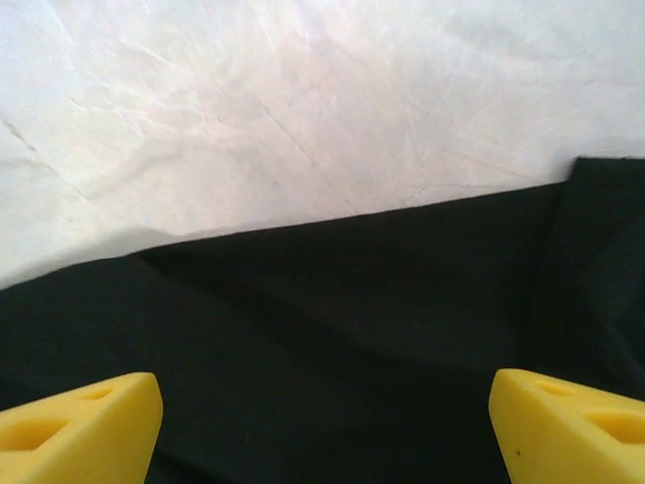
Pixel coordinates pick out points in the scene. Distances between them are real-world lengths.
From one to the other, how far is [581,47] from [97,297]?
20.3 centimetres

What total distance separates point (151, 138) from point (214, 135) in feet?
0.082

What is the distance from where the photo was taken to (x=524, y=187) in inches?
5.83

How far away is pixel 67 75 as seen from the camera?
15.8cm

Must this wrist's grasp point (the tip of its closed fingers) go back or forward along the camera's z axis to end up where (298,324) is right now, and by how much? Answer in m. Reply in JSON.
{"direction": "forward", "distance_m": 0.048}

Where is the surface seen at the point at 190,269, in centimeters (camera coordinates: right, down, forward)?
(-4.6, 1.0, 14.5)

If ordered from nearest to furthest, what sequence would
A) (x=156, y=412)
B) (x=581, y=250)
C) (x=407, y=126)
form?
(x=156, y=412) → (x=581, y=250) → (x=407, y=126)

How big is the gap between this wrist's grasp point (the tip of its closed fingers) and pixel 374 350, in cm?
5.1

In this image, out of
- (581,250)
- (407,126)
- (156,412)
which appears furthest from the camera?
(407,126)

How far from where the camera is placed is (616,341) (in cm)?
12.2

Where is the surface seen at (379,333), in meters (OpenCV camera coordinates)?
(0.022, 0.032, 0.141)

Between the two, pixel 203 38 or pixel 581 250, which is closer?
pixel 581 250

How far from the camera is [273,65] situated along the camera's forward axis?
155mm

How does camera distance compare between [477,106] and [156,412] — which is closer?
[156,412]

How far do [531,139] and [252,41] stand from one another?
0.377 feet

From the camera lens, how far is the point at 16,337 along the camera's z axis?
0.456 ft

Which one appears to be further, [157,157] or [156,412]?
[157,157]

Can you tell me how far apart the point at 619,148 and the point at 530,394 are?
121 mm

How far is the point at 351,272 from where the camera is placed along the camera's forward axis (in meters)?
0.142

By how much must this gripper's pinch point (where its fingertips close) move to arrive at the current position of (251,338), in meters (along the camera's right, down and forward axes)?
(-0.025, -0.001, 0.049)

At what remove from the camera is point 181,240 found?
0.152 meters

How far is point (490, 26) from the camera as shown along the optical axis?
0.502ft

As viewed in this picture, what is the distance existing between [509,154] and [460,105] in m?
0.027

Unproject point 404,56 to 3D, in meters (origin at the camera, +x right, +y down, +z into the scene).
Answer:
(0.034, -0.073, 0.153)

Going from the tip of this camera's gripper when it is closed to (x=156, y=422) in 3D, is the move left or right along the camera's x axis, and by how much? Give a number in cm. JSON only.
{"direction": "left", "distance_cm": 4.0}

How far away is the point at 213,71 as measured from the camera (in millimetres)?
156

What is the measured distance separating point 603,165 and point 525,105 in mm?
35
